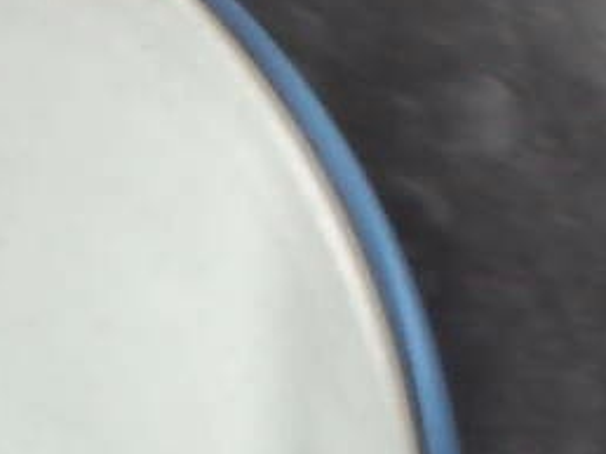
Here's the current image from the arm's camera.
The camera depth at pixel (x=128, y=217) is 6.3 inches.
The actual distance between pixel (x=142, y=149) and pixel (x=337, y=227) is close to 1.7 inches.
The camera depth at pixel (x=78, y=323) is 6.6 inches.
Pixel (x=214, y=335) appears at a camera distance of 6.1 inches.
The Euclidean distance from pixel (x=78, y=323) to pixel (x=214, y=335) measures 1.0 inches.
From pixel (x=341, y=41) to pixel (x=388, y=424) it is 3.5 inches.
Pixel (x=337, y=227) lies at roughly 4.9 inches from the camera.
